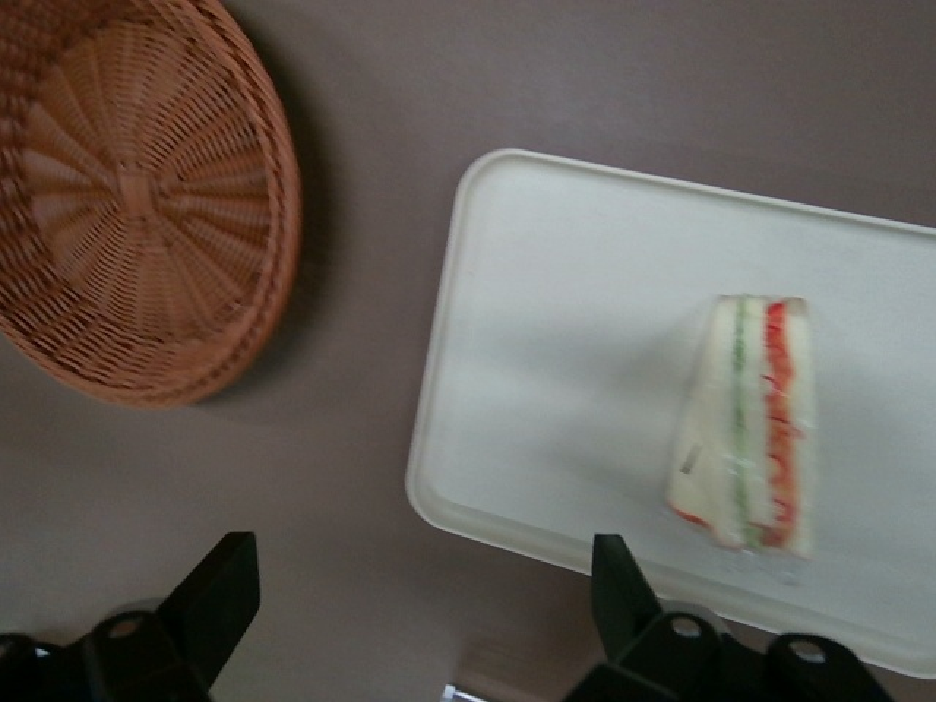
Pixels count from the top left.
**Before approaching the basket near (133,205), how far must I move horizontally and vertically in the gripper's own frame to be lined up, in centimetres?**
Go 23.0 centimetres to the left and 12.0 centimetres up.

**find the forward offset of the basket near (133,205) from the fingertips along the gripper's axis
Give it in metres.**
Still 0.267 metres.

